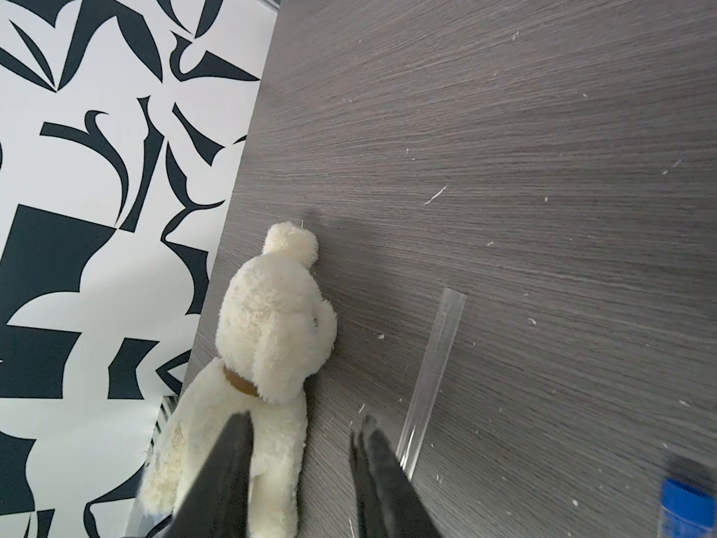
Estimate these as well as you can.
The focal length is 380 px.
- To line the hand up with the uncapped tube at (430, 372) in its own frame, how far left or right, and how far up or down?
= Right 0.081 meters, then down 0.126 meters
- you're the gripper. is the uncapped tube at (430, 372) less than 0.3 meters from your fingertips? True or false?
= True
